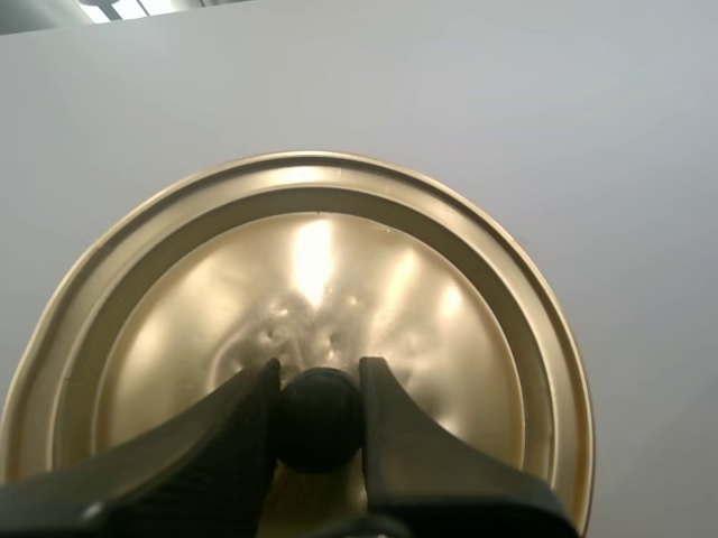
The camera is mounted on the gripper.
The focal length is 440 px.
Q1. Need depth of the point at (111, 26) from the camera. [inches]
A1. 15.1 inches

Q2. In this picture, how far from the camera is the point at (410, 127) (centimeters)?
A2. 39.5 centimeters

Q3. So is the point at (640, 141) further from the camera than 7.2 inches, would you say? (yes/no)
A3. Yes

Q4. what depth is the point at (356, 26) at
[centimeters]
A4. 39.4 centimeters

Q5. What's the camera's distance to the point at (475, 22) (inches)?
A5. 15.6 inches

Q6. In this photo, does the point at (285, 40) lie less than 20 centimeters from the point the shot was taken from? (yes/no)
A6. No

